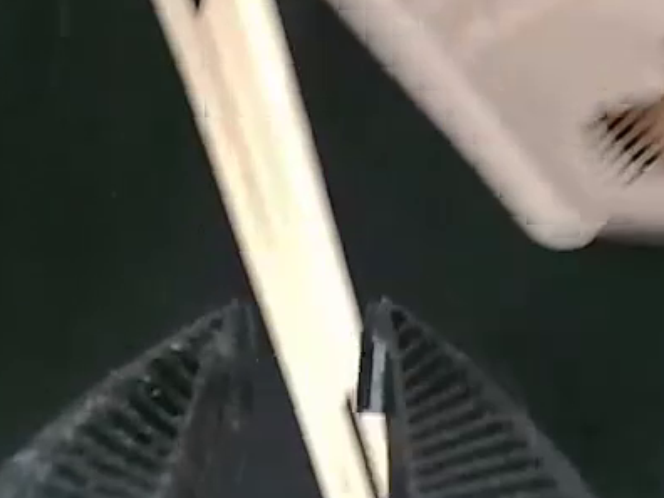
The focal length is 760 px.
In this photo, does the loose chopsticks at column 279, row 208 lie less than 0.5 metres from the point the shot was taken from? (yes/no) Yes
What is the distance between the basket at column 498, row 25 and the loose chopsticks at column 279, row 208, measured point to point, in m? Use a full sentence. Going straight from the basket at column 498, row 25 to the loose chopsticks at column 279, row 208 covers 0.085 metres.
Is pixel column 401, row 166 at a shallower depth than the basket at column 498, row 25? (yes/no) No
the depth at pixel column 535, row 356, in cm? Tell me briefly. Pixel column 535, row 356 is at a depth of 25.7 centimetres.
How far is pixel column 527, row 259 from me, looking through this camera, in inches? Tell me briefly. The depth of pixel column 527, row 259 is 10.0 inches.
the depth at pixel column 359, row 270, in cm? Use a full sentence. From where the picture was taken, pixel column 359, row 270 is about 24.4 centimetres away.
